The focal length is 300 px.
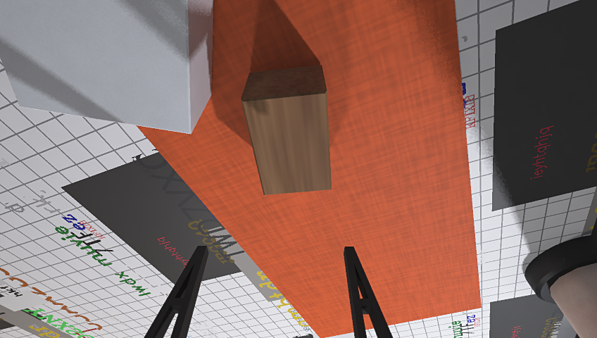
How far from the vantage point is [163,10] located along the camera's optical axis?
11.5cm

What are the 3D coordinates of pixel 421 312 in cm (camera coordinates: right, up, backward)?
(14.8, -17.3, -36.1)

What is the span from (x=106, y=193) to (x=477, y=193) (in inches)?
11.74

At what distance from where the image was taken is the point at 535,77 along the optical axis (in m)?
0.184

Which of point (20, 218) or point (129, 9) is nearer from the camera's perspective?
point (129, 9)

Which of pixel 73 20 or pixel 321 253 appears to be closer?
pixel 73 20

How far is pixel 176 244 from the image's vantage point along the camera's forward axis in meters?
0.279

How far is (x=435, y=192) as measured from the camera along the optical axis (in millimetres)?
240

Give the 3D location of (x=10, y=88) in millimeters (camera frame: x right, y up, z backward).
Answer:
(-178, 50, -185)

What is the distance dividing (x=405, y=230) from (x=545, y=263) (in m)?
0.145

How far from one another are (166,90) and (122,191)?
141mm

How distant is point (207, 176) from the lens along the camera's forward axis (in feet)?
0.748

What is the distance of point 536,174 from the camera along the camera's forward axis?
23.1cm

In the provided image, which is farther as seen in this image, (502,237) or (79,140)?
(502,237)

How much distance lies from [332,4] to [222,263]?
0.248 metres

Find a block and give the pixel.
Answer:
[289,129]

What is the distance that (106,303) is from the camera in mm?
344

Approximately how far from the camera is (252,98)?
0.149m
